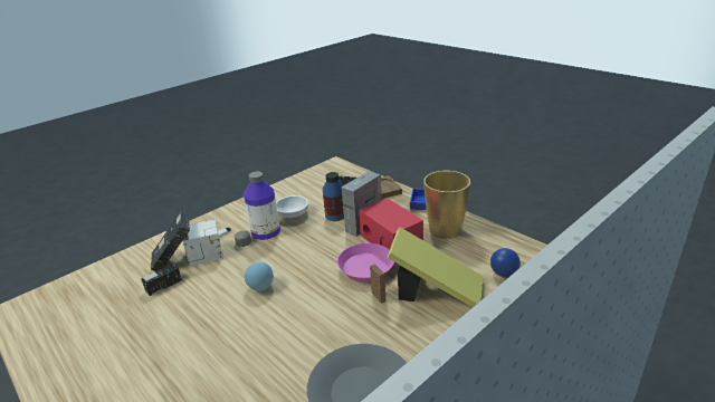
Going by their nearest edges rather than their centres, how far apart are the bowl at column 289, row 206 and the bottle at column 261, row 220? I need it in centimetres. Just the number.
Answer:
1.6
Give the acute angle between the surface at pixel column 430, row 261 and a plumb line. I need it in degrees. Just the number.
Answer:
60
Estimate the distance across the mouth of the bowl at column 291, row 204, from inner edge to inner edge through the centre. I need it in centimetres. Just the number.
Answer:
7.6
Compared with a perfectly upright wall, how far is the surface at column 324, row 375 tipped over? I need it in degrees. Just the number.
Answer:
65
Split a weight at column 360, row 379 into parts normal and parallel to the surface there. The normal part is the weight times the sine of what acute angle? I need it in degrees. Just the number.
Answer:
90
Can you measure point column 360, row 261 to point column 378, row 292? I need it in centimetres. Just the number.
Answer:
12.6
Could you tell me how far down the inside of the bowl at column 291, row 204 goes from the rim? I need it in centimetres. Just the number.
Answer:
2.6
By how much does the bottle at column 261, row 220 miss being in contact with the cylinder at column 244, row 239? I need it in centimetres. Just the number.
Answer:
0.9
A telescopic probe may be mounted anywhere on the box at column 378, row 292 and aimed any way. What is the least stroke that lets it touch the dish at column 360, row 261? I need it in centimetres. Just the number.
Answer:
1.7
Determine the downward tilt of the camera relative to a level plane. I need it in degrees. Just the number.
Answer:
30
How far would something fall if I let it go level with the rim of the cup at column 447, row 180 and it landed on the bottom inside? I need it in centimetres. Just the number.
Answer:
12.3
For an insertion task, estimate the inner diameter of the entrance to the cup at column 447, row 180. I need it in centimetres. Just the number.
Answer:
9.2
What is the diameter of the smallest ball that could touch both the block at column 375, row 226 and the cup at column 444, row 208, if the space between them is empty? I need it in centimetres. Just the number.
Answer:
3.8
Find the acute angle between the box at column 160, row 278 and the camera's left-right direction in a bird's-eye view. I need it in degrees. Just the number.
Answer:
42
